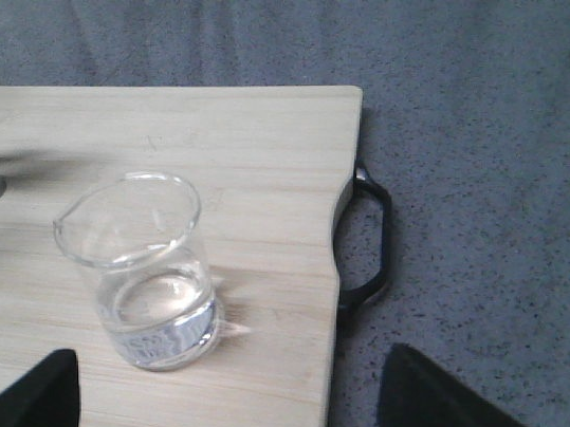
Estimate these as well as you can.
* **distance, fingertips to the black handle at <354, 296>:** 4 inches
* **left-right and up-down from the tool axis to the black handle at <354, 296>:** right: 2 inches and down: 1 inch
